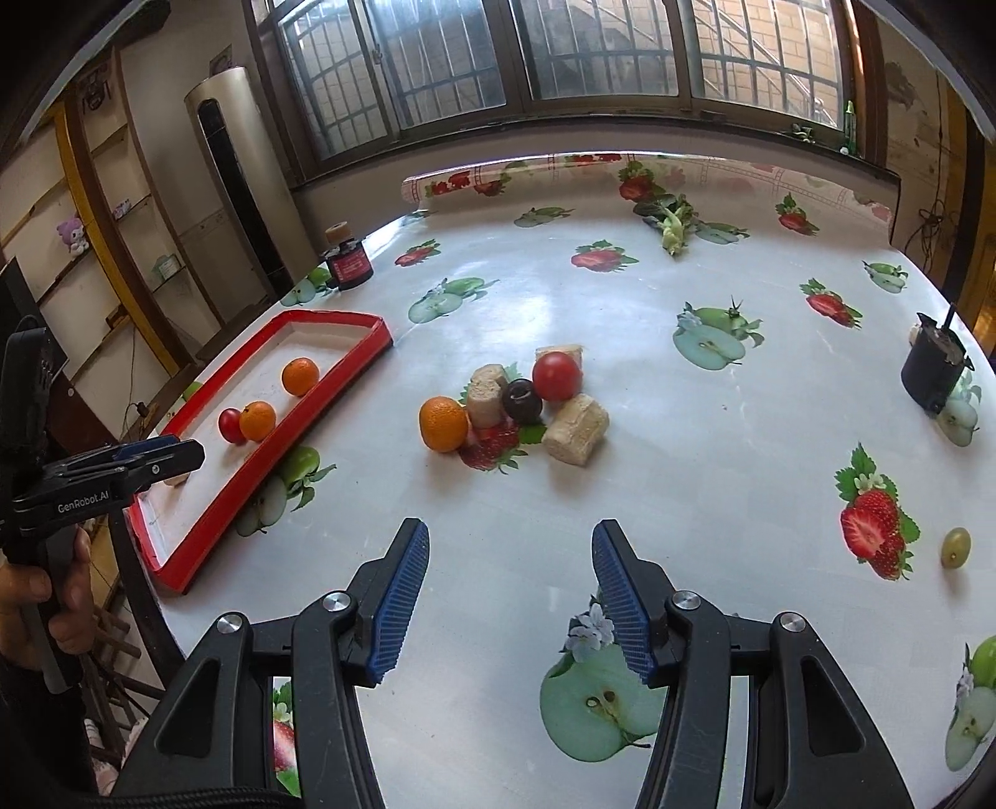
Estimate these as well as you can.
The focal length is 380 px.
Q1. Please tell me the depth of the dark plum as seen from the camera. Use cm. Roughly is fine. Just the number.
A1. 23

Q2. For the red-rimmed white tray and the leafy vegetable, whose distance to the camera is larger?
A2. leafy vegetable

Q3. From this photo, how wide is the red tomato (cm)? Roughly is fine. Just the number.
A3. 3

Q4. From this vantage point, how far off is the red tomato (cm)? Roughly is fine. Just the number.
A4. 22

